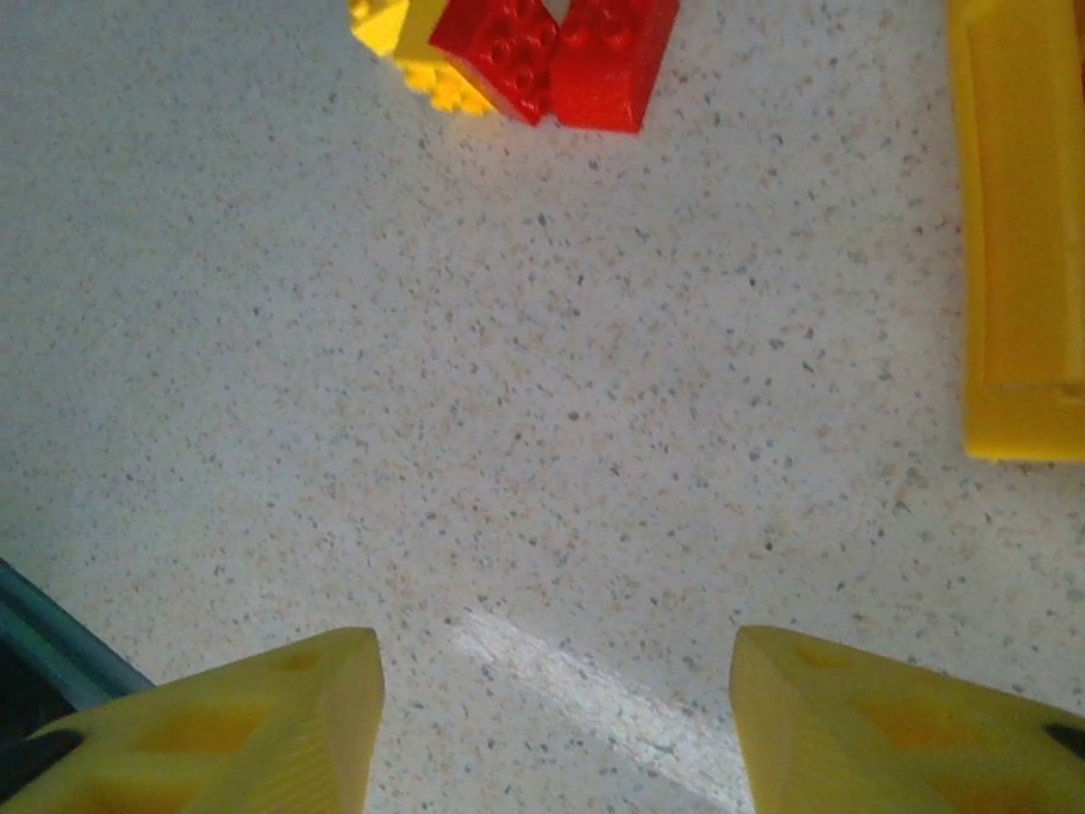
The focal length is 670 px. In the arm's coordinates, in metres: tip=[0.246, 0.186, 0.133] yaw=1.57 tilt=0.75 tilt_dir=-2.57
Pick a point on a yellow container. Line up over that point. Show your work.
Yellow container: at (1019, 50)
Where the gripper would land: (739, 580)
Error right in the picture ≈ 0.077 m
Error up in the picture ≈ 0.119 m
Picture right, in the arm's axes = (cos(yaw), sin(yaw)) = (cos(1.57), sin(1.57)) = (0.001, 1.000)
Picture up, in the arm's axes = (-sin(yaw), cos(yaw)) = (-1.000, 0.001)
Move = error right × picture right + error up × picture up = 0.077 × (0.001, 1.000) + 0.119 × (-1.000, 0.001) = (-0.119, 0.077) m
Goal = tip + move = (0.246, 0.186) + (-0.119, 0.077) = (0.127, 0.263) m
Length of the move = √((-0.119)² + 0.077²) = 0.142 m
Lined up before the move (within 0.02 m)? 0.142 ≥ 0.02, so no
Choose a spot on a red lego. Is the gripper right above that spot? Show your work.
Red lego: at (612, 41)
Where the gripper would land: (739, 580)
Error right in the picture ≈ -0.023 m
Error up in the picture ≈ 0.171 m
Picture right, in the arm's axes = (cos(yaw), sin(yaw)) = (cos(1.57), sin(1.57)) = (0.001, 1.000)
Picture up, in the arm's axes = (-sin(yaw), cos(yaw)) = (-1.000, 0.001)
Move = error right × picture right + error up × picture up = -0.023 × (0.001, 1.000) + 0.171 × (-1.000, 0.001) = (-0.171, -0.023) m
Goal = tip + move = (0.246, 0.186) + (-0.171, -0.023) = (0.075, 0.163) m
Length of the move = √((-0.171)² + (-0.023)²) = 0.173 m
Lined up (within 0.02 m)? 0.173 ≥ 0.02, so no
